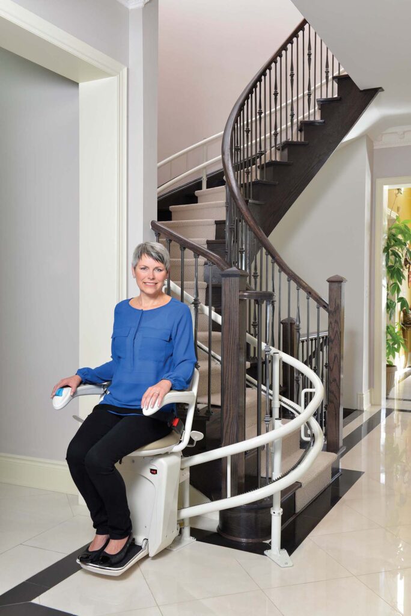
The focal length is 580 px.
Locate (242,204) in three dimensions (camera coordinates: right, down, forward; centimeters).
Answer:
(25, -71, 397)

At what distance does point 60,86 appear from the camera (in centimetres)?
358

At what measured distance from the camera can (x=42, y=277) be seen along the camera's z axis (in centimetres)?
370

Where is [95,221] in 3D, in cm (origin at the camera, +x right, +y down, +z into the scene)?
(-64, -50, 335)

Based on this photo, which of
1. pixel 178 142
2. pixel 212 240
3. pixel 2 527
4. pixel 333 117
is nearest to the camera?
pixel 2 527

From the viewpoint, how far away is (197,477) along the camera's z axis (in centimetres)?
328

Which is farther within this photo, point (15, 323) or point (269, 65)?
point (269, 65)

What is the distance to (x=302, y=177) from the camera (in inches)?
215

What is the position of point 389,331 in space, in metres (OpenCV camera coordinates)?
(2.38, 0.31, 7.52)

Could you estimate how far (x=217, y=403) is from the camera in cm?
352

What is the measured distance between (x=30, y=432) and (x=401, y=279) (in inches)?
209

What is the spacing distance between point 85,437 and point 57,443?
122 cm

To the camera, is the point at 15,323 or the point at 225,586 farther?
the point at 15,323

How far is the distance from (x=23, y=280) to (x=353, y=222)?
4.16 m

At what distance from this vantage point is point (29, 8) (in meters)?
2.69

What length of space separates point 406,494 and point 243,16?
5858 millimetres

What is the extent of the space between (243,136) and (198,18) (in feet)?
10.8

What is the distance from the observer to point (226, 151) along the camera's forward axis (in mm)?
4234

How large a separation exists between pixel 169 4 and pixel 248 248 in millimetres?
4505

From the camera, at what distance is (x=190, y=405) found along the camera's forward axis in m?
2.63

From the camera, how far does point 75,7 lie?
2955mm

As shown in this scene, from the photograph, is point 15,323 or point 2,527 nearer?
point 2,527

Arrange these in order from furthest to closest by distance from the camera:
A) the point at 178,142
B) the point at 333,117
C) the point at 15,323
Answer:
the point at 178,142 > the point at 333,117 > the point at 15,323
